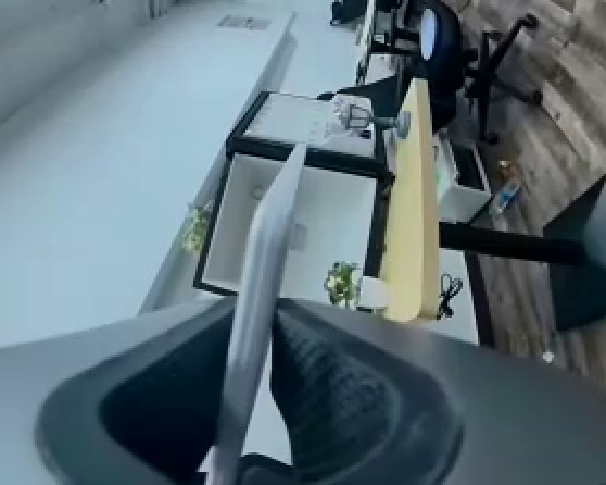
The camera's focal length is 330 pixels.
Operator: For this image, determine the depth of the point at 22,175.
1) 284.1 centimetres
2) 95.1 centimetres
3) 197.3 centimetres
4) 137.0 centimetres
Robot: 4
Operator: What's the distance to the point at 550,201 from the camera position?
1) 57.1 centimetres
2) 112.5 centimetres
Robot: 2
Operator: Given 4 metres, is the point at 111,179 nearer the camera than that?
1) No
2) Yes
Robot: 2
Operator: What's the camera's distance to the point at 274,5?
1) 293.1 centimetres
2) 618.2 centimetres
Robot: 1
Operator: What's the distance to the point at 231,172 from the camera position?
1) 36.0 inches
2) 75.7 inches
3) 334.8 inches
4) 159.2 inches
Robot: 1
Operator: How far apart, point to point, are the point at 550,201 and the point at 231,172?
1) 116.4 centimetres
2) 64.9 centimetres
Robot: 1
